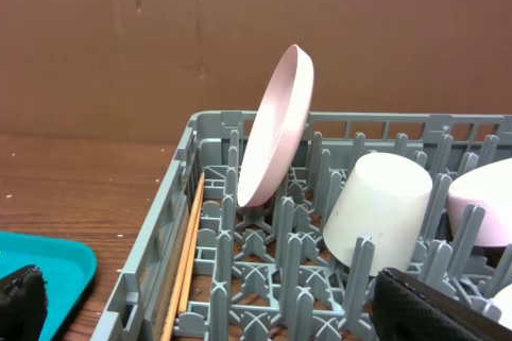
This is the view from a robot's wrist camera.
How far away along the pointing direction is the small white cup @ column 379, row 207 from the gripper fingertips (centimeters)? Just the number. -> 15.1
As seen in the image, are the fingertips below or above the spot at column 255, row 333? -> above
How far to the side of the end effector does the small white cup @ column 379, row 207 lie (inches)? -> 5.1 right
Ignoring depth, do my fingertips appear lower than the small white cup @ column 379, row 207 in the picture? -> yes
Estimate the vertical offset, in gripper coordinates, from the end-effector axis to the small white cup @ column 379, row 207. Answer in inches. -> 2.8 down
